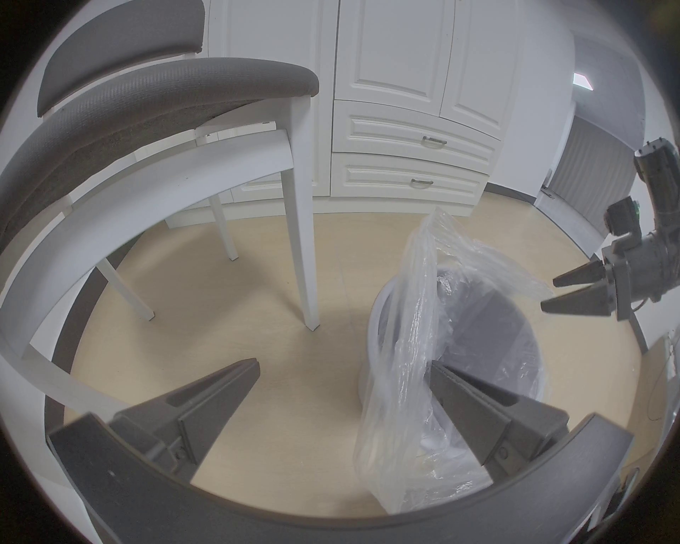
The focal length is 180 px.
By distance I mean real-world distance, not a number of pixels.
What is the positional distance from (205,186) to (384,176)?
72.0 cm

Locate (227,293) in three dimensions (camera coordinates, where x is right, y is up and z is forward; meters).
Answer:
(-0.316, -0.058, 0.468)

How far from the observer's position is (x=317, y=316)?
1.273 feet

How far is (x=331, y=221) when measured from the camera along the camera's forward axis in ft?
2.452

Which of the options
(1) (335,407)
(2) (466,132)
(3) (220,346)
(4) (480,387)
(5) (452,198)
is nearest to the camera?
(4) (480,387)

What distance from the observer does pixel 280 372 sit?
0.342 metres

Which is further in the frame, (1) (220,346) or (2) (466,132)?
(2) (466,132)

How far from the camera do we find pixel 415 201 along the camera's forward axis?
0.795m

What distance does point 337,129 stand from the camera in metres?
0.531

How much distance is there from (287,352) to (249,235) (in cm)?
48.3

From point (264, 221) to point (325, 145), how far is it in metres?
0.387

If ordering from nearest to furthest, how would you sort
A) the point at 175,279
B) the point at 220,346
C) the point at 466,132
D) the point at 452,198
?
the point at 220,346
the point at 175,279
the point at 466,132
the point at 452,198

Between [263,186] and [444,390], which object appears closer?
[444,390]

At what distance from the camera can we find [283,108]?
0.412ft

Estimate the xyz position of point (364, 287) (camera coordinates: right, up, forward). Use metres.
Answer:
(0.070, -0.041, 0.514)

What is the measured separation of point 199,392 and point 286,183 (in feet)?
0.637

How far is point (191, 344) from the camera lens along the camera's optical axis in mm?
355

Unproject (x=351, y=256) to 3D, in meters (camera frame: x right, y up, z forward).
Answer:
(0.036, 0.054, 0.600)

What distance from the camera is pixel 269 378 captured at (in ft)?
1.086

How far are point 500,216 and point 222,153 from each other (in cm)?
152.7

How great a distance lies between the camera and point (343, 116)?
49.9 centimetres

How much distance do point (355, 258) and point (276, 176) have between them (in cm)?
43.9

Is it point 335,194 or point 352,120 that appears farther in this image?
point 335,194
